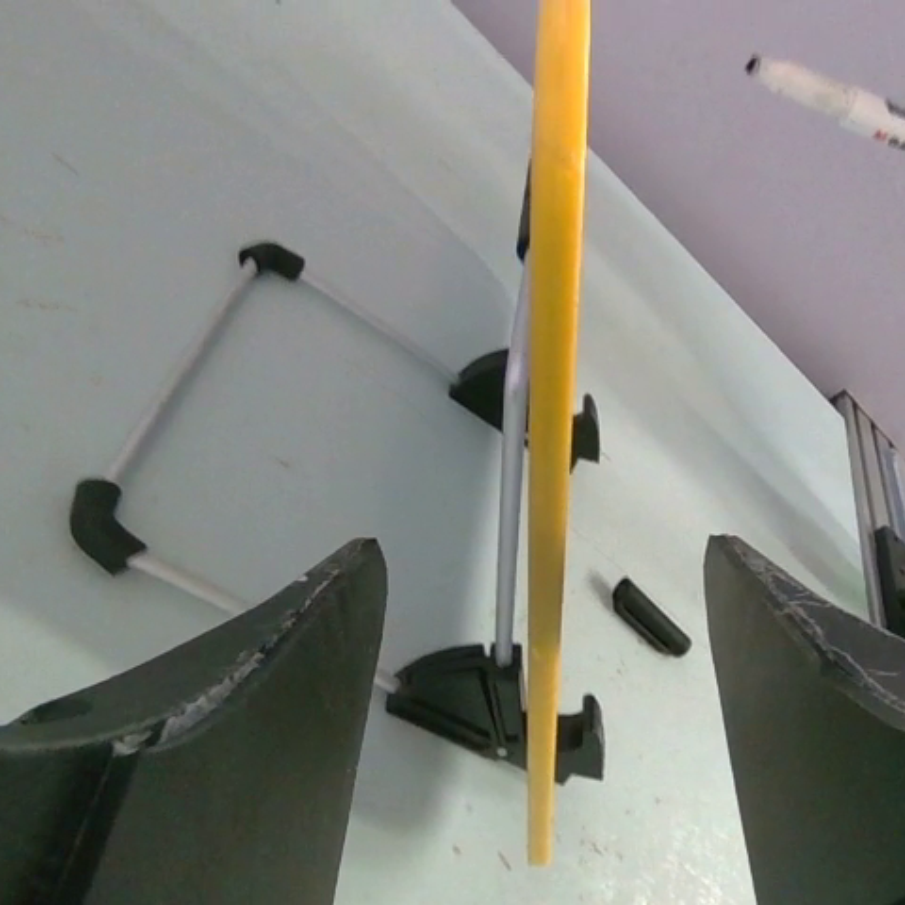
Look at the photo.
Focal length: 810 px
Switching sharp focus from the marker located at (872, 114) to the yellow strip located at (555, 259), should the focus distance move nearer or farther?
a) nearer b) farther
a
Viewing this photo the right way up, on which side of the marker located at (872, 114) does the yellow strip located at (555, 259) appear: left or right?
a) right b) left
b
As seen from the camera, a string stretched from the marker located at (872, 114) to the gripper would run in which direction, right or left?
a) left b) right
a
